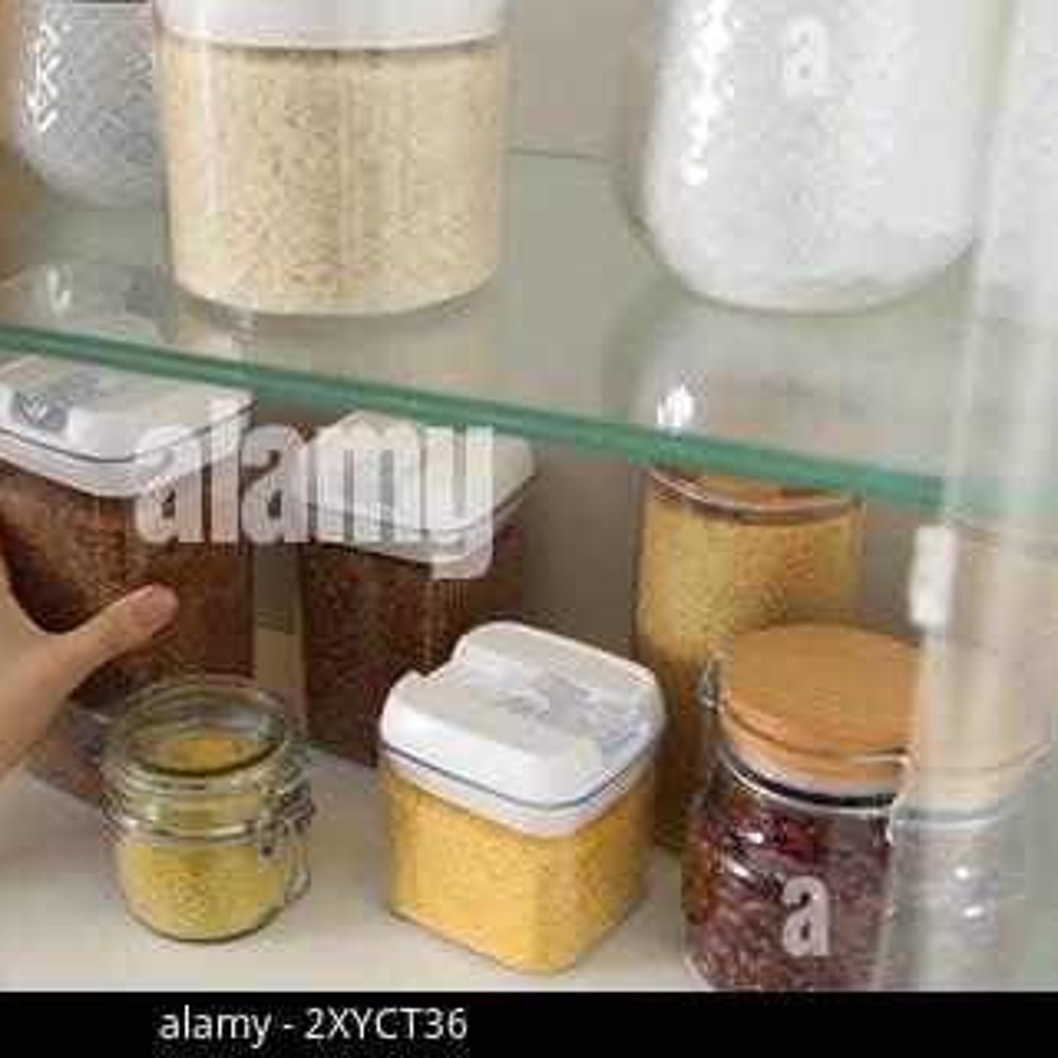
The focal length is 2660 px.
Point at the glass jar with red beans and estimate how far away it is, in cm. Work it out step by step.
Position in the image: (798, 811)
Edges: (768, 990), (828, 626)
Apparent size = sqrt((828 - 768)^2 + (990 - 626)^2) = 369 px
Physical size ≈ 13.8 cm
Distance from the camera = focal length * physical size / apparent size = 2660 * 13.8 / 369 = 99.5 cm
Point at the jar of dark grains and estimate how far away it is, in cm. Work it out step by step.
Position in the image: (123, 520)
Edges: (90, 368), (90, 785)
Apparent size = 785 - 368 = 417 px
Physical size ≈ 17.4 cm
Distance from the camera = focal length * physical size / apparent size = 2660 * 17.4 / 417 = 111.0 cm
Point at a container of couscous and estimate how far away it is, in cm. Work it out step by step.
Position in the image: (520, 795)
Edges: (507, 963), (533, 629)
Apparent size = sqrt((533 - 507)^2 + (963 - 629)^2) = 335 px
Physical size ≈ 13.1 cm
Distance from the camera = focal length * physical size / apparent size = 2660 * 13.1 / 335 = 104.0 cm
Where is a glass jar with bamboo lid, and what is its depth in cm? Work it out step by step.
Position in the image: (729, 590)
Edges: (656, 834), (778, 484)
Apparent size = sqrt((778 - 656)^2 + (834 - 484)^2) = 371 px
Physical size ≈ 14.6 cm
Distance from the camera = focal length * physical size / apparent size = 2660 * 14.6 / 371 = 104.7 cm
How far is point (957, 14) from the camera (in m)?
0.89
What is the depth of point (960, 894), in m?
0.94
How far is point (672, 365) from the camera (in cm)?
94.0
